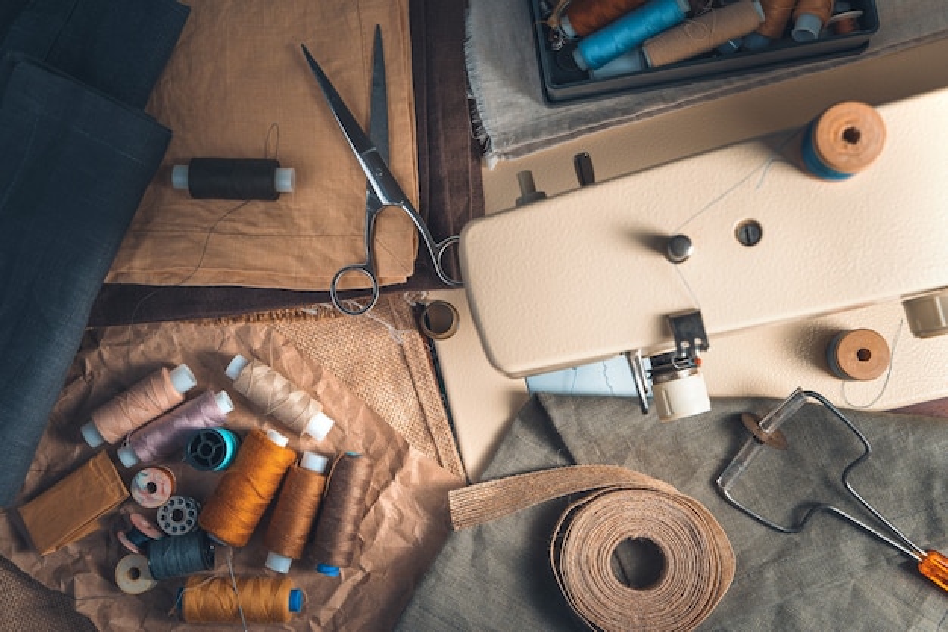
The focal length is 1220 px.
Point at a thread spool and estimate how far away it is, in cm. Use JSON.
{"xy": [233, 178], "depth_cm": 59.2}
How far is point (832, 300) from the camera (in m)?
0.503
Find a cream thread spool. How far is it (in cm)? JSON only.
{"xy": [279, 397], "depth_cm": 64.5}
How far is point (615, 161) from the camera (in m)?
0.627
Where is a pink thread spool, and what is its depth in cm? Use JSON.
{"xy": [174, 428], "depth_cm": 65.2}
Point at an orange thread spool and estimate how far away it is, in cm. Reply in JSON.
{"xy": [240, 600], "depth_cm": 64.8}
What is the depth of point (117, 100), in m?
0.585
